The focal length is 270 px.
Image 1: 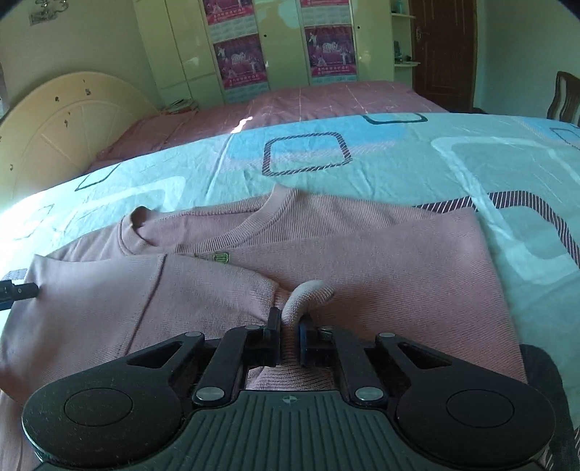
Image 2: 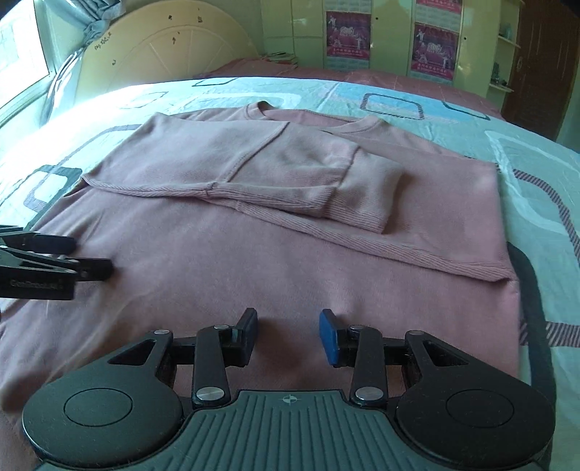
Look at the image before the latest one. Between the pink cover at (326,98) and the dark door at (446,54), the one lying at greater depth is the dark door.
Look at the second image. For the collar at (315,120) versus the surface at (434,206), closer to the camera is the surface at (434,206).
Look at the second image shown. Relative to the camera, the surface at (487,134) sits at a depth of 0.32 meters.
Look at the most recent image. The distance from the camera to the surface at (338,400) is 0.06 meters.
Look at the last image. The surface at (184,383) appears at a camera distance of 0.12 meters.
